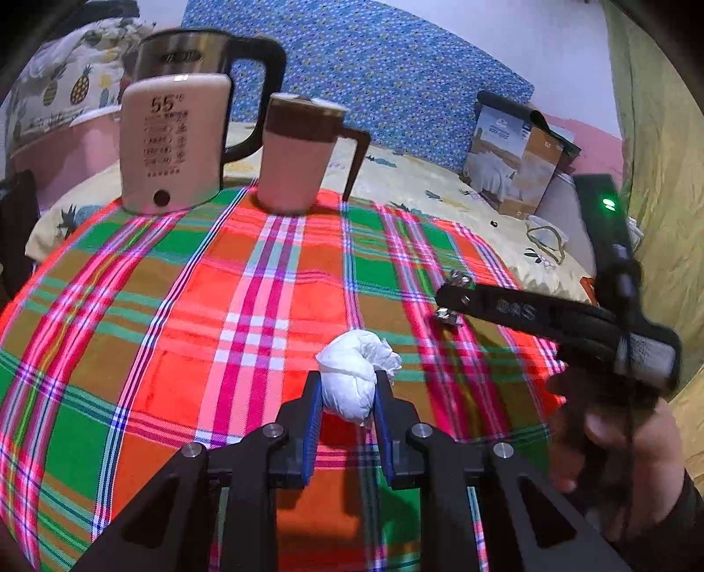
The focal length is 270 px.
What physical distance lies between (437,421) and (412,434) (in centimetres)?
9.4

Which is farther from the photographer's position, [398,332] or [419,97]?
[419,97]

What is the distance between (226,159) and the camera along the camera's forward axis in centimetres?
28.2

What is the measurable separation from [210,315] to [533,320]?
0.186 m

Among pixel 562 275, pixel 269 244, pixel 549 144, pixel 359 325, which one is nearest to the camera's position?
pixel 359 325

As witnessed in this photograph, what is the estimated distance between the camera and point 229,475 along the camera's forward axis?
5.7 cm

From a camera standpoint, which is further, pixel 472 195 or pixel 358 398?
pixel 472 195

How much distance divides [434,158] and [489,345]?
142.5 cm

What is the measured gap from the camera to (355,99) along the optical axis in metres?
1.020

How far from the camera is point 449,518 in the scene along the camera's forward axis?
4.1cm

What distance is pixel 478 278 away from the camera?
306 mm

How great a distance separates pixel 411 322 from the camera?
0.213m

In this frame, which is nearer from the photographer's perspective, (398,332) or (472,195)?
(398,332)

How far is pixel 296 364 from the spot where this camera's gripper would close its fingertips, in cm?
4.0

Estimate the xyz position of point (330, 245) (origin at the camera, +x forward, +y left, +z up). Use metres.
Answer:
(0.263, 0.018, 0.062)

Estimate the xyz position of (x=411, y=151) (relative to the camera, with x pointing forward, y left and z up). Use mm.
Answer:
(1252, -333, 844)

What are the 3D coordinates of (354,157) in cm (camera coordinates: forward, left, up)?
(26.9, -0.6, 16.9)

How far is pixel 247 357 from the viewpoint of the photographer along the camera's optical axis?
5.92 inches

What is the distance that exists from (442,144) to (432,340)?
145.4cm

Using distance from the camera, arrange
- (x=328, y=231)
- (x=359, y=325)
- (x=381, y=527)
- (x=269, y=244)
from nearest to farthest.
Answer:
1. (x=381, y=527)
2. (x=359, y=325)
3. (x=269, y=244)
4. (x=328, y=231)

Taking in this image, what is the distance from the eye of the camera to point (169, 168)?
20.9 centimetres

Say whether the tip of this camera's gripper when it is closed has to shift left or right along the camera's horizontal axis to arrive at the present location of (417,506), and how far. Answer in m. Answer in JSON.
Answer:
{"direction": "right", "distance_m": 0.036}

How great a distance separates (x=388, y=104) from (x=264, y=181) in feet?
3.959

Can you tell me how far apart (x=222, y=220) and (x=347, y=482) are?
0.258 metres

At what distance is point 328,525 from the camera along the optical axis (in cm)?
9.5

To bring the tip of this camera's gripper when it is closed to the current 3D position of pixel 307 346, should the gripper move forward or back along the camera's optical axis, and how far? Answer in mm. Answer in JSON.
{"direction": "forward", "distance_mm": 38}

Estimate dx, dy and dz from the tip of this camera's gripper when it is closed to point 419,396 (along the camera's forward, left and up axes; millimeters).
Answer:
(32, -45, -22)
